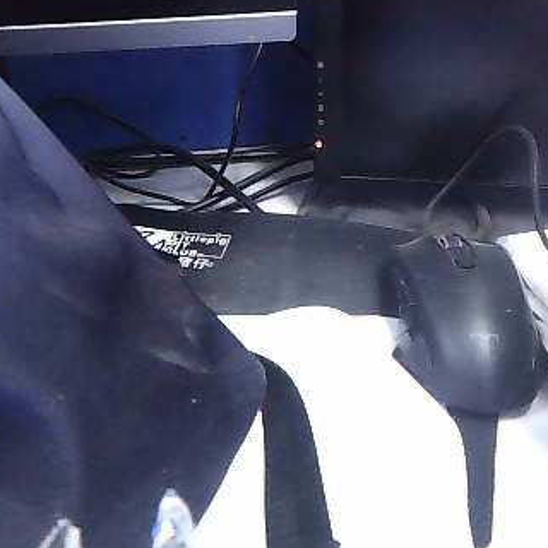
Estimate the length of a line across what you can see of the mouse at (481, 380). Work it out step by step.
Real size ≈ 5.6 cm
Edge pixels: (435, 399), (542, 356)
Apparent size = √((542 - 435)² + (399 - 356)²) = 115 px
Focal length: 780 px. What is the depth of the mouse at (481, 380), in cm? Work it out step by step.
Distance = focal length · real size / apparent size = 780 · 5.6 / 115 = 38.0 cm
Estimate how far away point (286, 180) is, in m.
0.58
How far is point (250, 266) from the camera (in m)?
0.47
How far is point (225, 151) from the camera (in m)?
0.64
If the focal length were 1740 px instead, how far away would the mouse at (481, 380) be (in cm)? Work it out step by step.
Distance = focal length · real size / apparent size = 1740 · 5.6 / 115 = 84.7 cm
